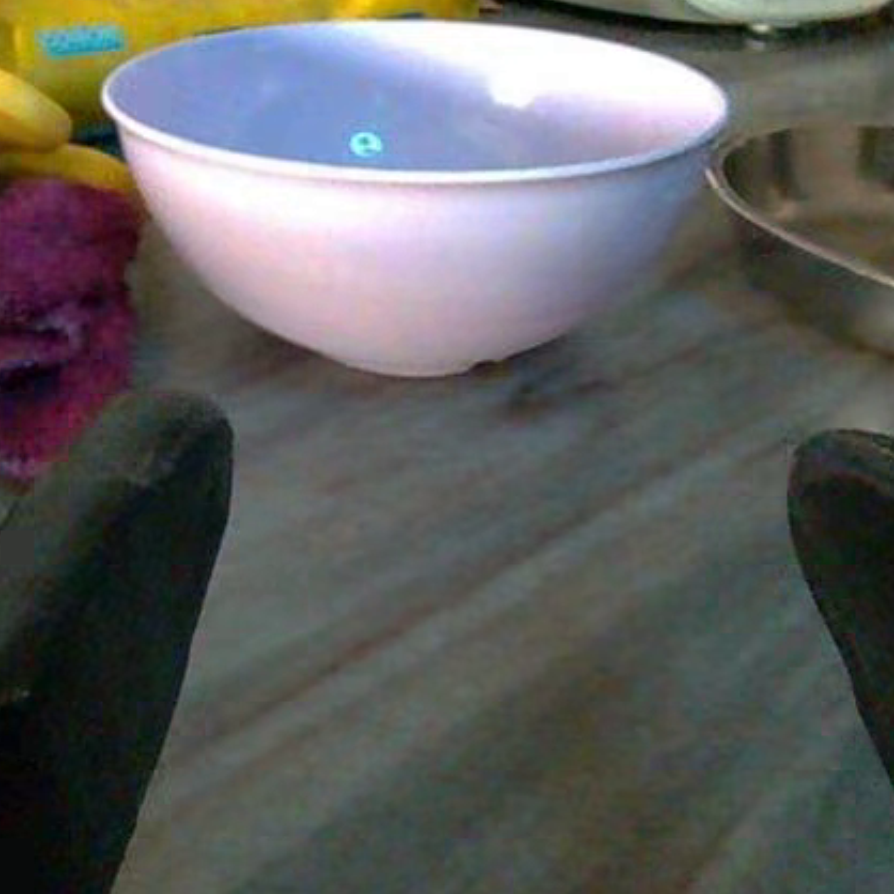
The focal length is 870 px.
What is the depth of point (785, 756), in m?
0.12
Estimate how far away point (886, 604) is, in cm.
8.3
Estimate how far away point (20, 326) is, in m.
0.18
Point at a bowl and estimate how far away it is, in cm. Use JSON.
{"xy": [413, 195], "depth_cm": 15.5}
